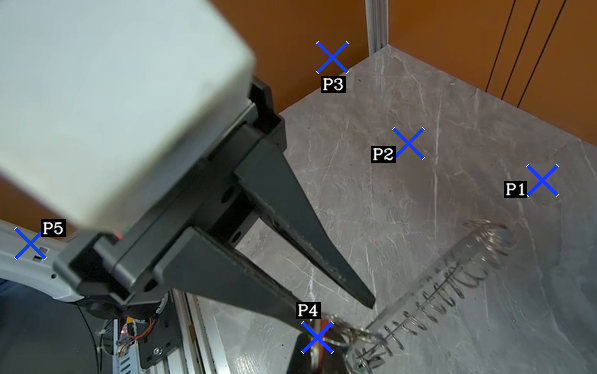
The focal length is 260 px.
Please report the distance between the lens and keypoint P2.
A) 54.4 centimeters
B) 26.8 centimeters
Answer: A) 54.4 centimeters
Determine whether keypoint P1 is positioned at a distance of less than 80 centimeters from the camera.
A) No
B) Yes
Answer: B) Yes
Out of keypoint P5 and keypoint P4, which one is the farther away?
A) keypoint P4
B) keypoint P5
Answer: B) keypoint P5
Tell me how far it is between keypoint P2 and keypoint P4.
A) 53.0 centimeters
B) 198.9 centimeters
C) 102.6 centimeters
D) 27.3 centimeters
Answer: A) 53.0 centimeters
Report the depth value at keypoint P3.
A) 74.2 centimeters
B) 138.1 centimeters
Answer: A) 74.2 centimeters
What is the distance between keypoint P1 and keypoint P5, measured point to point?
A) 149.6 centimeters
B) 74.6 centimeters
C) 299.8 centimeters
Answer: B) 74.6 centimeters
